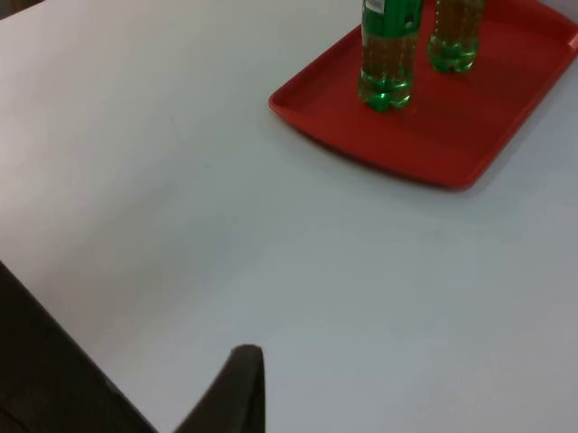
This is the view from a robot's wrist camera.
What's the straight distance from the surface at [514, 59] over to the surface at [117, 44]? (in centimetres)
53.0
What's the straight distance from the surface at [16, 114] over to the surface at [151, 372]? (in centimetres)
42.4
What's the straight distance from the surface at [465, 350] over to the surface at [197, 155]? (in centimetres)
34.7
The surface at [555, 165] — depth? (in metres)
0.557
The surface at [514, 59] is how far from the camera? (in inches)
26.8
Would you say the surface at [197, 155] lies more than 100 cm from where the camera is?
No
